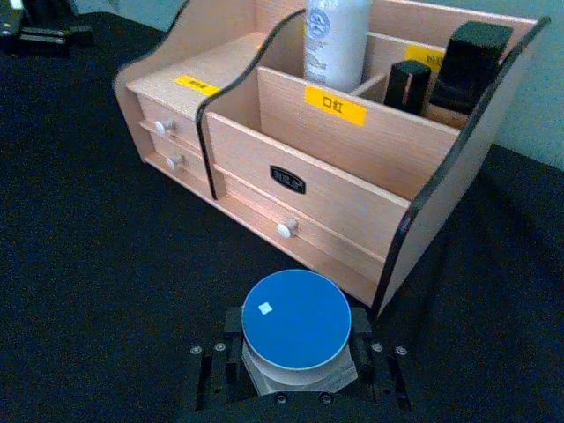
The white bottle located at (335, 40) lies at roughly 23 cm from the camera.
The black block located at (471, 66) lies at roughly 19 cm from the camera.
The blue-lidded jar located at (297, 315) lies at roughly 15 cm from the camera.
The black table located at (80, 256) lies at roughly 28 cm from the camera.
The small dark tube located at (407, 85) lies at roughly 22 cm from the camera.
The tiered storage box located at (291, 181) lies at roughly 23 cm from the camera.
